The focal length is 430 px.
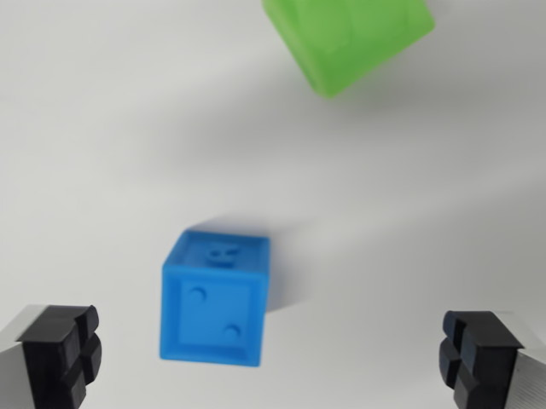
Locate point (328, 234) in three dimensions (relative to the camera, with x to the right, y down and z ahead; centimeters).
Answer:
(3.0, 1.8, 26.4)

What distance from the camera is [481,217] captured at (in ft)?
0.856

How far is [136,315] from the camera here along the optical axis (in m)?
0.279

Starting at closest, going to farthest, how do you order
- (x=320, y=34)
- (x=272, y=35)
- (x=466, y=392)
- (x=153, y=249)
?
(x=466, y=392) < (x=320, y=34) < (x=272, y=35) < (x=153, y=249)

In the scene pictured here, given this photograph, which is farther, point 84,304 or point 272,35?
point 84,304

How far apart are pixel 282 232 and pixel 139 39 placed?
0.438 ft

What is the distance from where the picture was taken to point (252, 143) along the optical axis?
0.248 m

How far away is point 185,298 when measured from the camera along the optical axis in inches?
8.67

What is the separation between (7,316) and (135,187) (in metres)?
0.124

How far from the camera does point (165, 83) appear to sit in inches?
9.37

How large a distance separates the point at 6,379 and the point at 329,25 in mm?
166

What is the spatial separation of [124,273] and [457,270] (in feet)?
0.681

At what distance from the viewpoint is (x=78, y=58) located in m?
0.234

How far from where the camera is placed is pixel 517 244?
10.48 inches

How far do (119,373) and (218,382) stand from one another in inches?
2.63

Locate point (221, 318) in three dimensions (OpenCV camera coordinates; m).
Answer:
(-0.030, 0.058, 0.224)

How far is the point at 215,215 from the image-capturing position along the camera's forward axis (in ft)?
0.853

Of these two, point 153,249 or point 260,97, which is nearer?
point 260,97

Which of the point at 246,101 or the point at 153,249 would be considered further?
the point at 153,249

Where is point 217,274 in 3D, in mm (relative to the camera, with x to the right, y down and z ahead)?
(-32, 35, 217)

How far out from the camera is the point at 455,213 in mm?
260

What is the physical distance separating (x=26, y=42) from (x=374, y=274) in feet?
0.780

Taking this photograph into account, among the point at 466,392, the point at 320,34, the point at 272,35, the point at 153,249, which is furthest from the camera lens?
the point at 153,249
